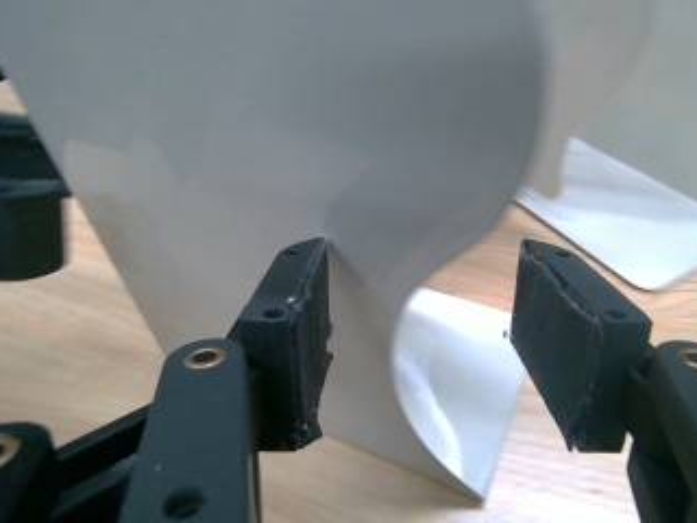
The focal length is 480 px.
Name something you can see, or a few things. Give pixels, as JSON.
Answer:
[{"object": "curved sheet", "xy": [284, 142]}]

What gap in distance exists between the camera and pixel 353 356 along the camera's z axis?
144mm

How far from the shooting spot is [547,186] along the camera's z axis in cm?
28.1

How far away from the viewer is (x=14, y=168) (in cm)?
15.3

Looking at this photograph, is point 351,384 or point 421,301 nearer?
point 351,384

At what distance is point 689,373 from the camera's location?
0.190 ft

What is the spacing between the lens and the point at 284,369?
72 mm

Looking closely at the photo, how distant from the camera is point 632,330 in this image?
67 millimetres

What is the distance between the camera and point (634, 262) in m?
0.225

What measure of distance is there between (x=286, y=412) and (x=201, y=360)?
0.015 meters

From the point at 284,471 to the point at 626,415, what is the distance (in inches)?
5.05

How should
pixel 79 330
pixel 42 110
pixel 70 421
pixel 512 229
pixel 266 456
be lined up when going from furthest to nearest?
pixel 512 229, pixel 79 330, pixel 70 421, pixel 266 456, pixel 42 110

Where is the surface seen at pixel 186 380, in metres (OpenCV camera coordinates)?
(-0.021, 0.015, 0.063)

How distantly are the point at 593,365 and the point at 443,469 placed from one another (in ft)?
0.329

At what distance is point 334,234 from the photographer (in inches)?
4.71

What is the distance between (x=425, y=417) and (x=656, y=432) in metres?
0.120

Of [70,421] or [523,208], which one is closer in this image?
[70,421]

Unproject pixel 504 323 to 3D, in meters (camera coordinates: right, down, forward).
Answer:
(0.069, 0.028, 0.206)
